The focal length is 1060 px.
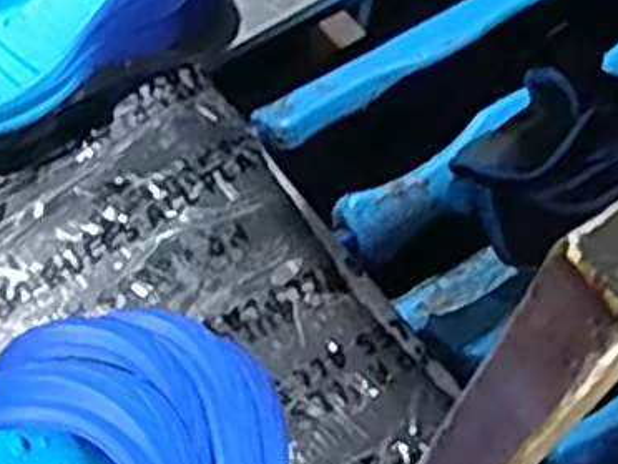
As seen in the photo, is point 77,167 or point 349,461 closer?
point 349,461

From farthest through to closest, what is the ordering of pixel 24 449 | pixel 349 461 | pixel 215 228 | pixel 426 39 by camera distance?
pixel 426 39
pixel 215 228
pixel 349 461
pixel 24 449

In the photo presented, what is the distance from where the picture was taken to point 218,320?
0.569 meters

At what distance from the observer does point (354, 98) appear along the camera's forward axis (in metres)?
0.720

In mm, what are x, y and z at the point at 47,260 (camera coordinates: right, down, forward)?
(-143, 15, 571)

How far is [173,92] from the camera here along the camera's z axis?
0.633 m

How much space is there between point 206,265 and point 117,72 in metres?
0.144

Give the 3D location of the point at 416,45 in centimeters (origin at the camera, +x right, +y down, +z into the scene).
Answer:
(7.4, -12.9, 74.1)

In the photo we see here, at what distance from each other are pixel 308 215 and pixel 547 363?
35.4 centimetres

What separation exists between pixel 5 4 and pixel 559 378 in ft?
1.487

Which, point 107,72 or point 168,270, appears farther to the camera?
point 107,72

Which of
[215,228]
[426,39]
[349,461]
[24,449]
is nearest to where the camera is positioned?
[24,449]

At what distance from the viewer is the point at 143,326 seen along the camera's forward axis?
37.7cm

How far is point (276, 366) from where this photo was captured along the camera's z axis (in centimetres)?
55.6

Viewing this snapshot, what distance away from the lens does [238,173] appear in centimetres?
61.0

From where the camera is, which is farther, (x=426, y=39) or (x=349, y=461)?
(x=426, y=39)

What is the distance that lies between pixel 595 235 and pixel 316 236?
37.1 centimetres

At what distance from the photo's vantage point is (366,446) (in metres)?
0.538

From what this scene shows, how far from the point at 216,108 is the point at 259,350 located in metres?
0.156

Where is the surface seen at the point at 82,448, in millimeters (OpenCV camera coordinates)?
(-70, 67, 324)

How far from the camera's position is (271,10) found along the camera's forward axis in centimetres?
67.8

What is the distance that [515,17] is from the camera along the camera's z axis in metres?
0.767

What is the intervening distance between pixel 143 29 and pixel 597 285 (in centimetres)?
43.1
